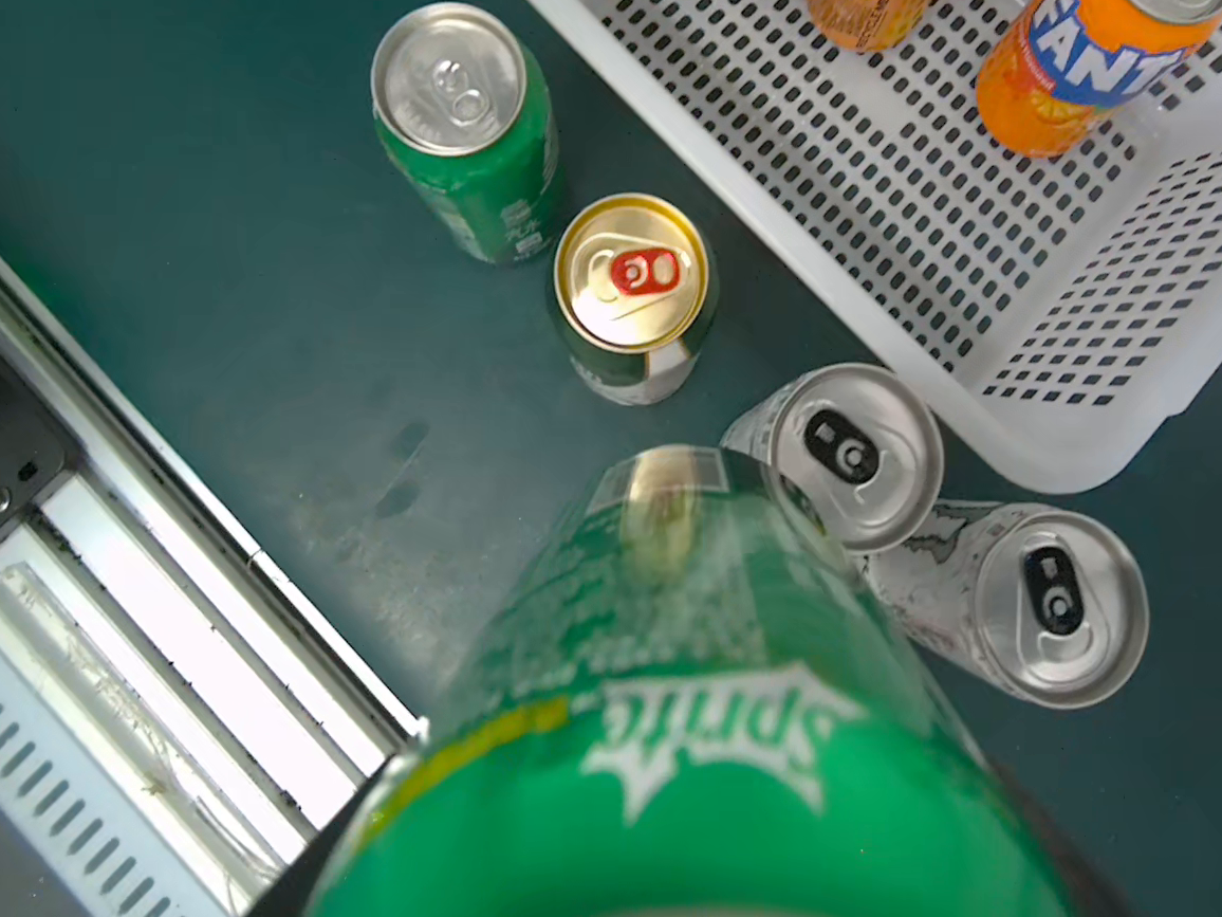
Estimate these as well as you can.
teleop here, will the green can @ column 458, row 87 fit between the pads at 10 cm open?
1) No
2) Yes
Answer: 2
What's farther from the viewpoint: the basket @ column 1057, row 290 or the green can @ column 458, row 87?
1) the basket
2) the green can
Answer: 1
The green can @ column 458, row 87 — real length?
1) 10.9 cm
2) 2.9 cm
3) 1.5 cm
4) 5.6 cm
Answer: 1
